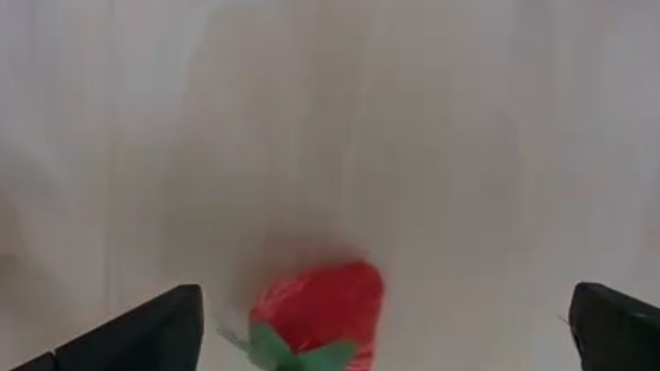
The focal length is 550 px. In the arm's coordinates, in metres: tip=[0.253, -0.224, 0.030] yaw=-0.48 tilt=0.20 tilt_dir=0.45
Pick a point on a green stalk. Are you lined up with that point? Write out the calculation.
Green stalk: at (269, 349)
Where the gripper would land: (350, 268)
Offset right in the image: about -0.020 m
Offset up in the image: about -0.015 m
Image right, in the arm's axes = (cos(yaw), sin(yaw)) = (cos(-0.48), sin(-0.48)) = (0.887, -0.462)
Image up, in the arm's axes = (-sin(yaw), cos(yaw)) = (0.462, 0.887)
Move = offset right * image right + offset up * image up = -0.020 * (0.887, -0.462) + (-0.015) * (0.462, 0.887) = (-0.025, -0.004) m
New position = tip + move = (0.253, -0.224) + (-0.025, -0.004) = (0.228, -0.228) m
Length of the move = sqrt((-0.025)^2 + (-0.004)^2) = 0.025 m
Lined up (within 0.02 m)? 0.025 >= 0.02, so no
